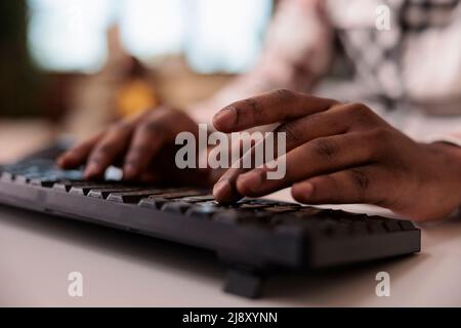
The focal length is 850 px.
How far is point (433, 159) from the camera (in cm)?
43.5
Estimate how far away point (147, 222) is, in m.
0.358
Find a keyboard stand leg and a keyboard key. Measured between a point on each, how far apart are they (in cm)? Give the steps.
Keyboard stand leg: at (244, 283), depth ≈ 32.4 cm
Keyboard key: at (132, 196), depth ≈ 37.8 cm
Gap across the image ≈ 5.8 cm
Depth gap = 37.8 − 32.4 = 5.4 cm
Total distance = √(gap across the image² + depth gap²) = √(5.8² + 5.4²) = 7.9 cm
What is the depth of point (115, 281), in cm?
33.9
